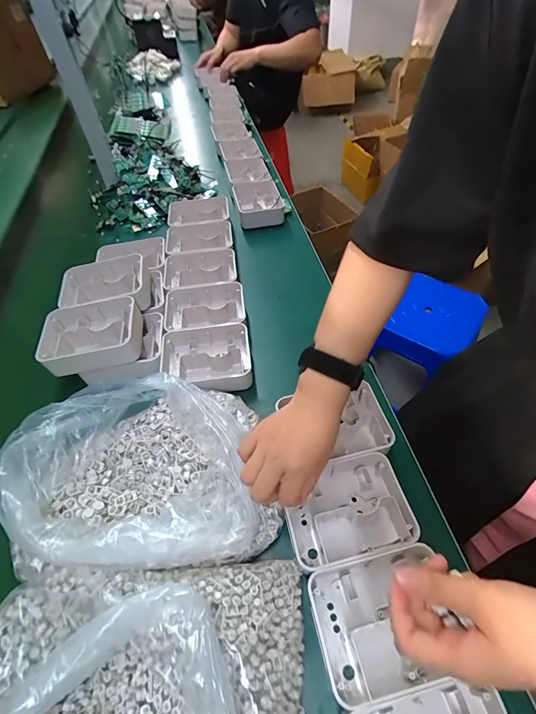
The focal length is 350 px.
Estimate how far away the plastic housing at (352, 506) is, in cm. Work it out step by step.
Edge pixels: (288, 527), (404, 493)
True span ≈ 13.6 cm
Span in the image = √((404 − 288)² + (527 − 493)²) = 121 px
Distance = focal length × true span ÷ span in the image = 350 × 13.6 ÷ 121 = 39.3 cm
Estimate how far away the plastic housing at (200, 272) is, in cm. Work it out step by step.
Edge pixels: (164, 273), (235, 263)
True span ≈ 13.2 cm
Span in the image = √((235 − 164)² + (273 − 263)²) = 72 px
Distance = focal length × true span ÷ span in the image = 350 × 13.2 ÷ 72 = 64.2 cm
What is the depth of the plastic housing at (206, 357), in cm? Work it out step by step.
Edge pixels: (161, 358), (251, 358)
True span ≈ 13.5 cm
Span in the image = 251 − 161 = 90 px
Distance = focal length × true span ÷ span in the image = 350 × 13.5 ÷ 90 = 52.5 cm
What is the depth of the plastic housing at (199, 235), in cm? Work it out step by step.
Edge pixels: (166, 241), (232, 233)
True span ≈ 13.1 cm
Span in the image = √((232 − 166)² + (241 − 233)²) = 66 px
Distance = focal length × true span ÷ span in the image = 350 × 13.1 ÷ 66 = 69.5 cm
